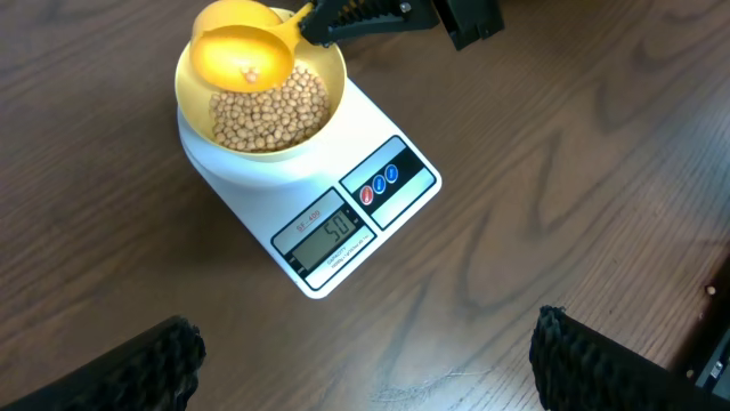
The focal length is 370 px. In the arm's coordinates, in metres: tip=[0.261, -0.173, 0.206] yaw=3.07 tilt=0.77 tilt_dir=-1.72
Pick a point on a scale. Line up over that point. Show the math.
Scale: at (376, 120)
Spot straight below the gripper: (345, 329)
Gap right in the picture ~ 0.022 m
Gap up in the picture ~ 0.176 m
Picture right, in the arm's axes = (cos(yaw), sin(yaw)) = (cos(3.07), sin(3.07)) = (-0.997, 0.072)
Picture up, in the arm's axes = (-sin(yaw), cos(yaw)) = (-0.072, -0.997)
Move = gap right * picture right + gap up * picture up = 0.022 * (-0.997, 0.072) + 0.176 * (-0.072, -0.997) = (-0.035, -0.174) m
Goal = tip + move = (0.261, -0.173) + (-0.035, -0.174) = (0.226, -0.347) m
Length of the move = sqrt((-0.035)**2 + (-0.174)**2) = 0.177 m
Already lined up (within 0.02 m)? 0.177 >= 0.02, so no
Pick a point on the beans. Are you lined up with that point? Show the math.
Beans: at (272, 114)
Spot straight below the gripper: (345, 329)
Gap right in the picture ~ -0.061 m
Gap up in the picture ~ 0.157 m
Picture right, in the arm's axes = (cos(yaw), sin(yaw)) = (cos(3.07), sin(3.07)) = (-0.997, 0.072)
Picture up, in the arm's axes = (-sin(yaw), cos(yaw)) = (-0.072, -0.997)
Move = gap right * picture right + gap up * picture up = -0.061 * (-0.997, 0.072) + 0.157 * (-0.072, -0.997) = (0.050, -0.161) m
Goal = tip + move = (0.261, -0.173) + (0.050, -0.161) = (0.311, -0.334) m
Length of the move = sqrt(0.050**2 + (-0.161)**2) = 0.169 m
Lined up (within 0.02 m)? 0.169 >= 0.02, so no
